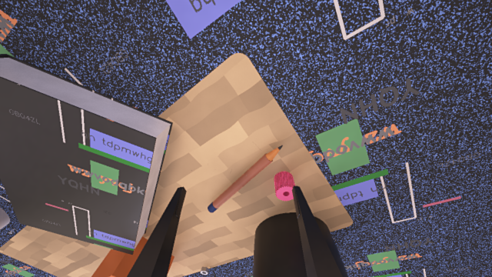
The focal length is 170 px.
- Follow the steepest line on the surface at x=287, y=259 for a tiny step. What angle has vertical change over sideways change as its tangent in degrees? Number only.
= 90
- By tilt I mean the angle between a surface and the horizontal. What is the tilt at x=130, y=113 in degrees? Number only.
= 90
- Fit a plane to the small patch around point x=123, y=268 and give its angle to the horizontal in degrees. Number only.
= 90
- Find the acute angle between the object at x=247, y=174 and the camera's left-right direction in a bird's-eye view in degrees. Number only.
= 51
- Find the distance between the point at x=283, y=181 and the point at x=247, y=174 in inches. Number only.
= 1.5
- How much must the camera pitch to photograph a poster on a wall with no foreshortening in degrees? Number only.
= 60
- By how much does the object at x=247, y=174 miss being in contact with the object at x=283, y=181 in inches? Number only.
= 0.7
